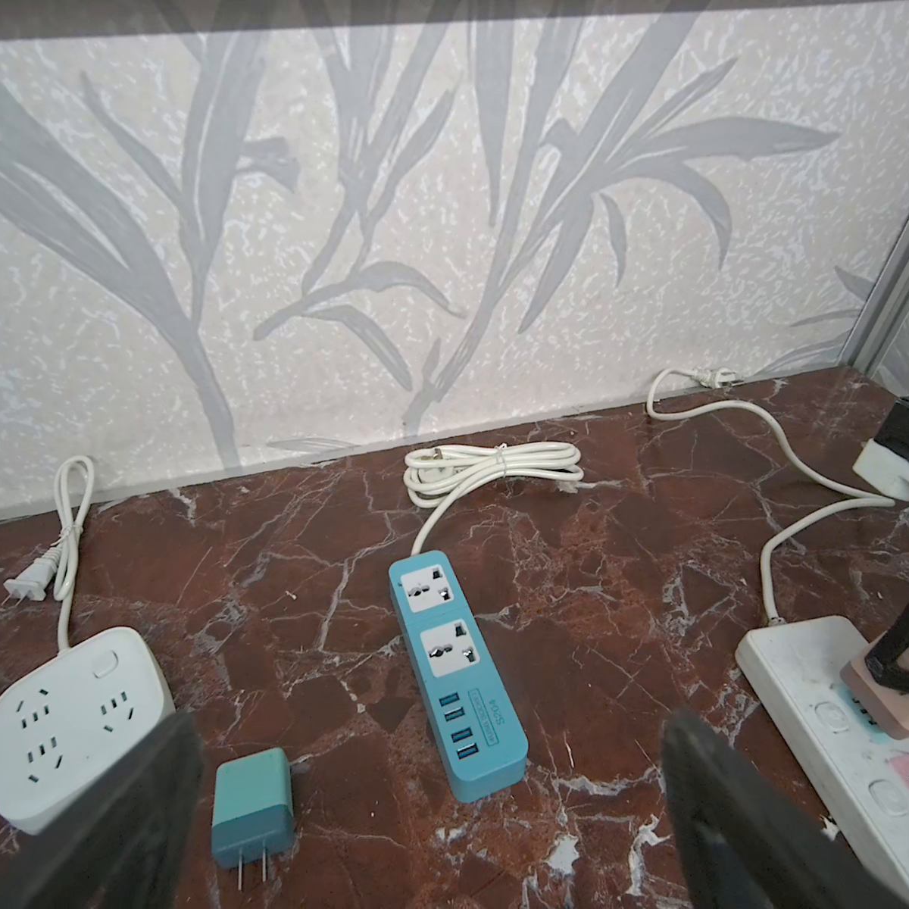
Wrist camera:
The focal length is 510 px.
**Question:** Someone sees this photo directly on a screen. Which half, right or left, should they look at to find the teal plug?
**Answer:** Left

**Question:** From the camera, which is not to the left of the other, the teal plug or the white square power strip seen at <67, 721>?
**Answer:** The teal plug

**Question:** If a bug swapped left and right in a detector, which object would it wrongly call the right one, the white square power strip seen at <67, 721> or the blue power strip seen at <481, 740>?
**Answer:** The white square power strip

